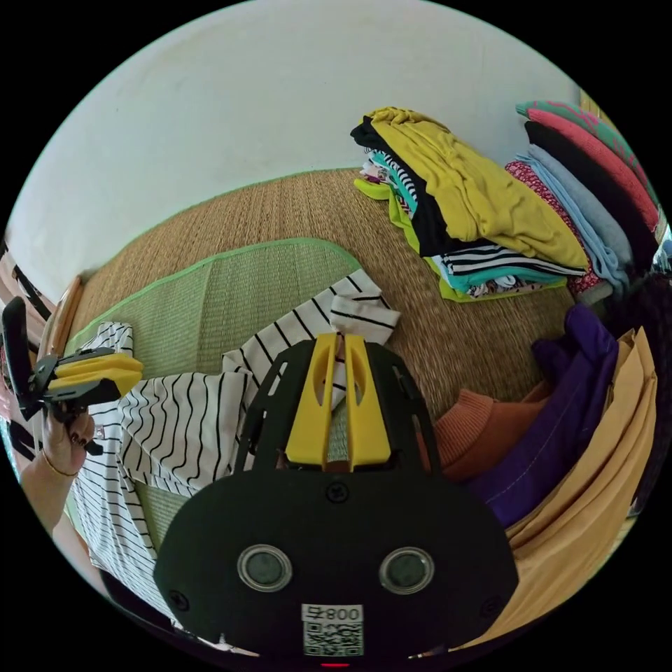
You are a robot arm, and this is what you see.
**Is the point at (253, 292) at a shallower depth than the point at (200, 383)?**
no

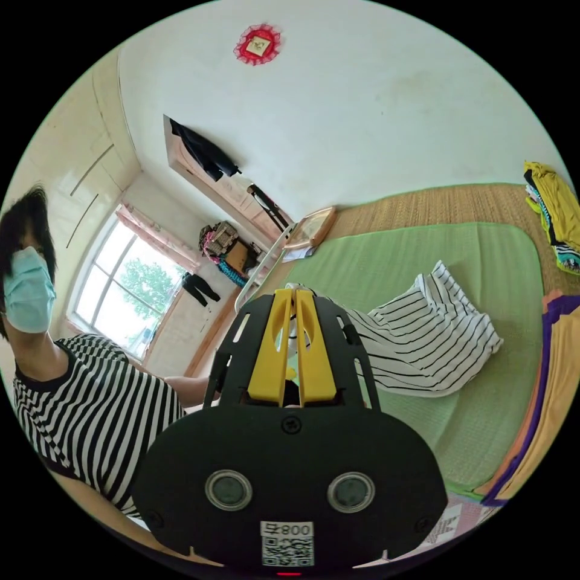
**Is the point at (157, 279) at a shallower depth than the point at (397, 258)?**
no

